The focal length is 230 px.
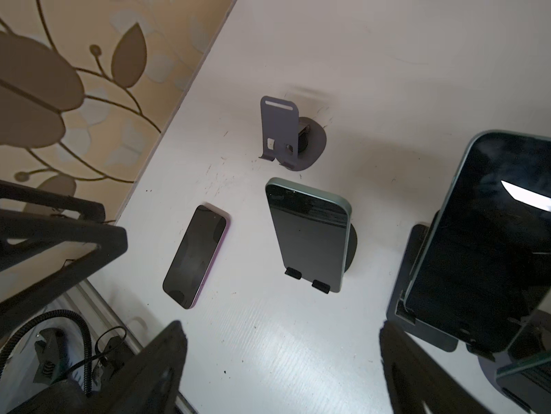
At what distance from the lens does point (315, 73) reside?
1.261 ft

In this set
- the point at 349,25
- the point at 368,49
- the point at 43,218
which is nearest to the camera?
the point at 43,218

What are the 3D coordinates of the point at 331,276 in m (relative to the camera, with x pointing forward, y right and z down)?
(0.240, 0.059, 0.067)

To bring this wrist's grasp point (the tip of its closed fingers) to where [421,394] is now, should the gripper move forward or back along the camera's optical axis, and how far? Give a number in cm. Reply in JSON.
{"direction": "back", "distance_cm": 3.1}

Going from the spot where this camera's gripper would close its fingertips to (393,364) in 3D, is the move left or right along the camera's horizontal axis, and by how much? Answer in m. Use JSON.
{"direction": "right", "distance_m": 0.039}

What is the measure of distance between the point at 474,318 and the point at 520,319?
26mm

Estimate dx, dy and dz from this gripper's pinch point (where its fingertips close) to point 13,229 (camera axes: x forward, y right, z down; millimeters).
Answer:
(16, -123, -38)

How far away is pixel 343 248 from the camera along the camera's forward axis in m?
0.194

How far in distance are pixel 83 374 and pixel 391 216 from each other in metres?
0.548

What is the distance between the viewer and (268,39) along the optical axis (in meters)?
0.441

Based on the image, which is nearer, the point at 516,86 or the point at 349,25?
the point at 516,86

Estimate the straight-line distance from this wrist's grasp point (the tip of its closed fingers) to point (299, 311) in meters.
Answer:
0.234

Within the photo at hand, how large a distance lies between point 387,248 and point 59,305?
2.046ft

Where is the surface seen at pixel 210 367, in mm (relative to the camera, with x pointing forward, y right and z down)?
(343, -92, 215)

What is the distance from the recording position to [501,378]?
0.183m

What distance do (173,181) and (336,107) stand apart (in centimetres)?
32.2

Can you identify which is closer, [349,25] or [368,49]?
[368,49]

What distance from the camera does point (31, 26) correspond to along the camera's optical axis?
13.33 inches

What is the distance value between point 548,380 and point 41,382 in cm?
68.6

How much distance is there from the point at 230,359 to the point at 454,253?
30.6 centimetres

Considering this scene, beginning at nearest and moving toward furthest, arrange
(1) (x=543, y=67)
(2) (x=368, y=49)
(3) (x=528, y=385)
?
(3) (x=528, y=385), (1) (x=543, y=67), (2) (x=368, y=49)

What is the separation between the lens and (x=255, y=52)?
446mm

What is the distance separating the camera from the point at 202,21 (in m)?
0.530

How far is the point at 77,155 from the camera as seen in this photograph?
17.57 inches

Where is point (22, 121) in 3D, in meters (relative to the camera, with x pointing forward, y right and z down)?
(0.372, -0.394, -0.125)

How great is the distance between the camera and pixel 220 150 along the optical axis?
16.72 inches
